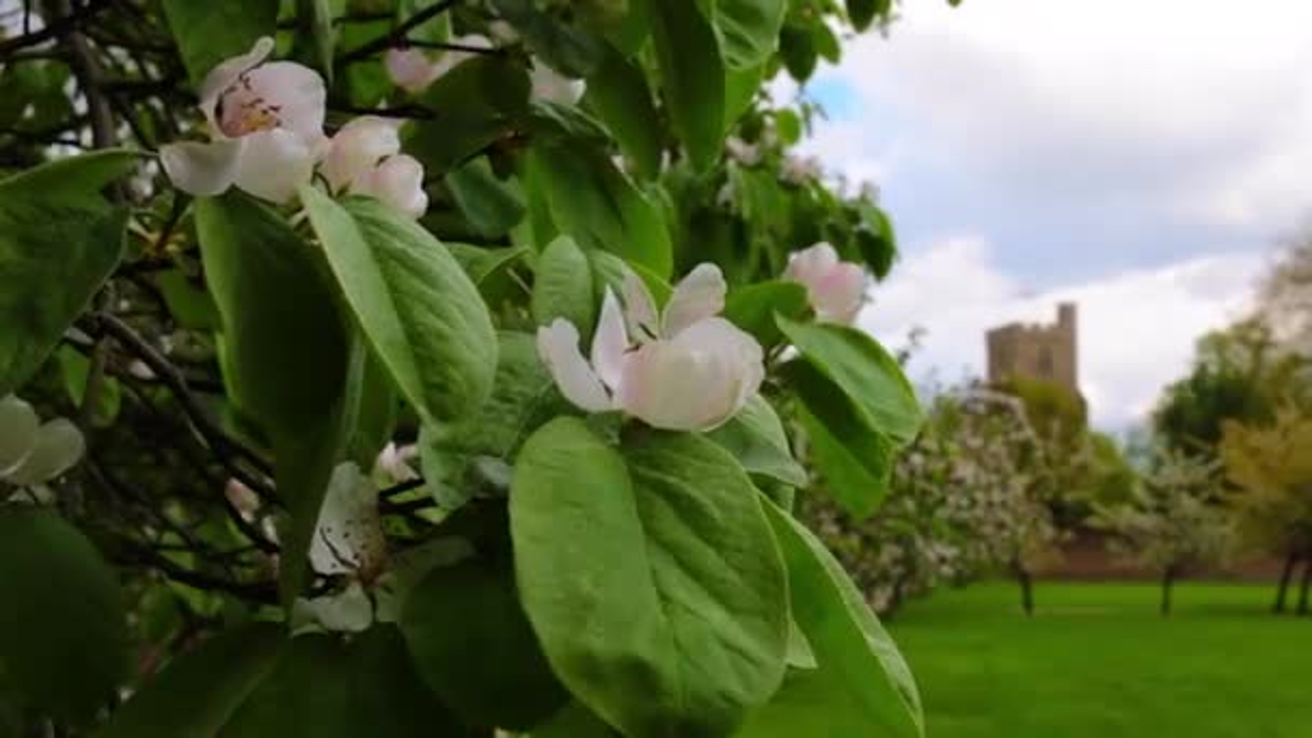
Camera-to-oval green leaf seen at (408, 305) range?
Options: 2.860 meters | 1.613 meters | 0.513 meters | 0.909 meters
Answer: 0.513 meters
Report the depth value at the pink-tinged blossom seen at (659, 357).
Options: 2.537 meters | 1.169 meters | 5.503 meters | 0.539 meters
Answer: 0.539 meters
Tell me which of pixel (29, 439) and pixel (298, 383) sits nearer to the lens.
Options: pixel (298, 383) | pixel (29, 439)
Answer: pixel (298, 383)
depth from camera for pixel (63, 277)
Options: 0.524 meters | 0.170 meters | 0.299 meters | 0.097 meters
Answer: 0.524 meters
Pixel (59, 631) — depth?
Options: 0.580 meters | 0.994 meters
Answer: 0.580 meters
